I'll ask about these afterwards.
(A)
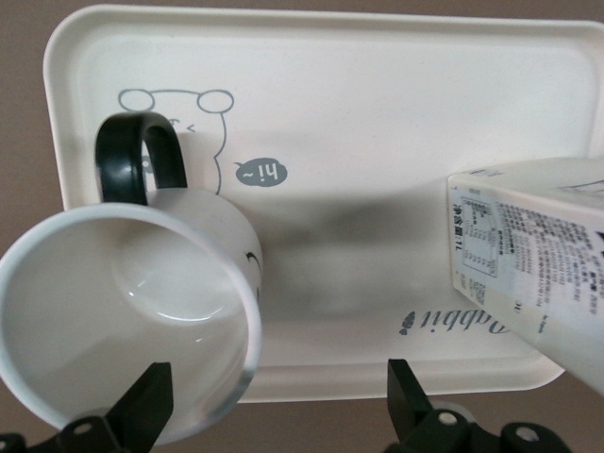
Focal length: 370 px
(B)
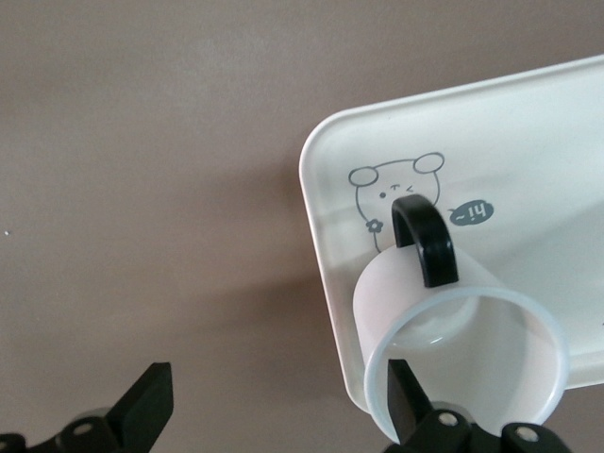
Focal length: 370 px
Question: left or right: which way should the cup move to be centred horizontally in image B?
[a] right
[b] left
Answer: b

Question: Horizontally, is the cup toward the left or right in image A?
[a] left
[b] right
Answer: a

